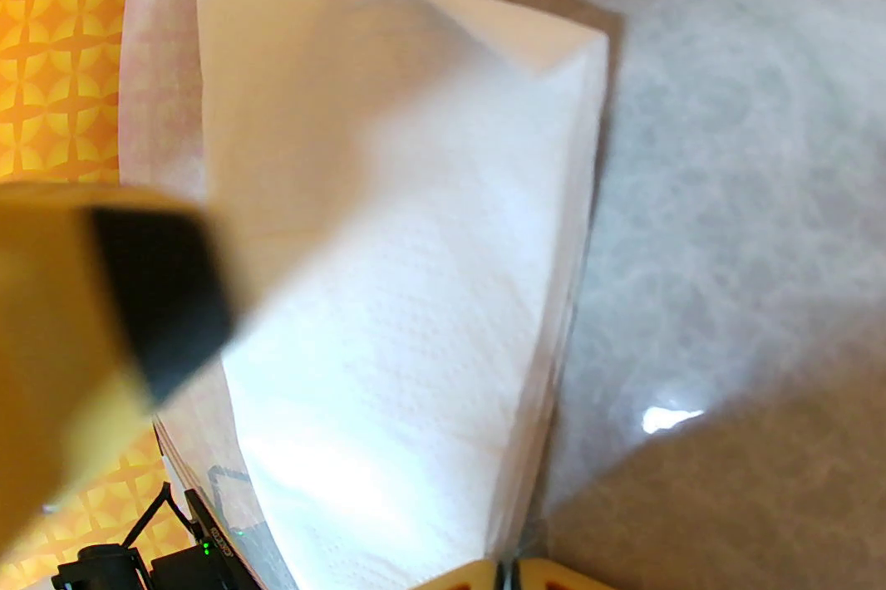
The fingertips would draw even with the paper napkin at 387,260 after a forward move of 0.020m.
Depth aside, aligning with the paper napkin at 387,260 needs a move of 0.019m to the left and 0.049m up.
